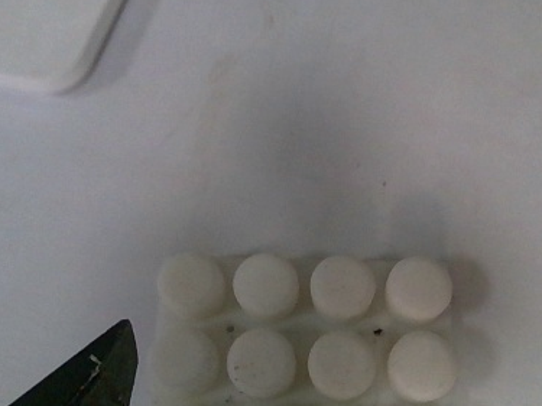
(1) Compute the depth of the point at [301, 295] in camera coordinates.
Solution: 23.1 centimetres from the camera.
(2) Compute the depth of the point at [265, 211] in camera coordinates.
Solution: 26.5 centimetres from the camera.
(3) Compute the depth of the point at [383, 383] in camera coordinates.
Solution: 21.0 centimetres from the camera.
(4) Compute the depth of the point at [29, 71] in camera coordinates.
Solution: 28.9 centimetres from the camera.
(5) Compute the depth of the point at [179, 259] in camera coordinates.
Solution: 23.7 centimetres from the camera.
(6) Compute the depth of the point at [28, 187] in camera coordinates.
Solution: 28.1 centimetres from the camera.
